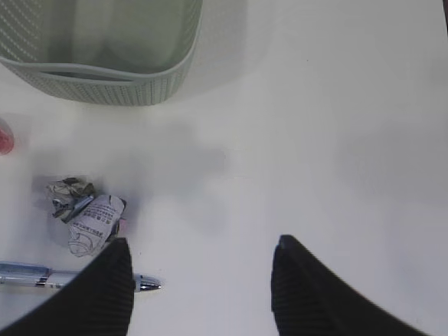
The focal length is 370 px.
Give the distance from the end effector fingertips to the pen located at (x=50, y=276).
=> 221mm
